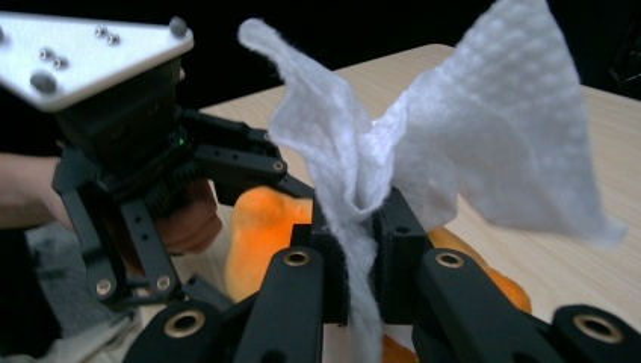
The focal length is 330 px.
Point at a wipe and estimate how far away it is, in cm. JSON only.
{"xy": [467, 136], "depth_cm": 9.3}
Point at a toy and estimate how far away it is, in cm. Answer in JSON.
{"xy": [265, 227], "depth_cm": 11.5}
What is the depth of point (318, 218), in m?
0.083
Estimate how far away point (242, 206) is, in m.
0.123
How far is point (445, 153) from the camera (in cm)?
9.6
